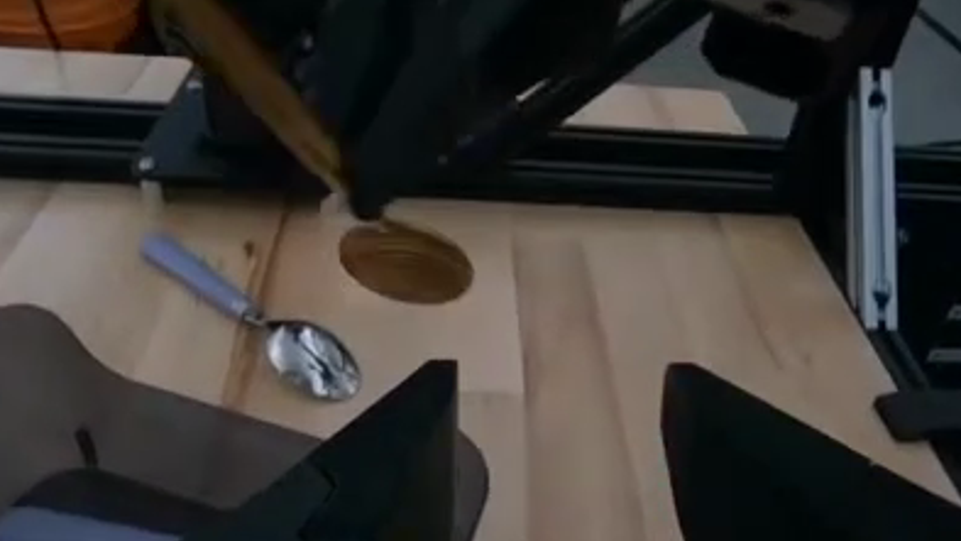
Prompt: Compared with the jaws, is the silver spoon on the left or the right? Tell me briefly.
Response: Hmm, left.

Prompt: how far is the silver spoon in front of gripper along the direction its pointing
Tell me briefly.
Response: 24.4 centimeters ahead.

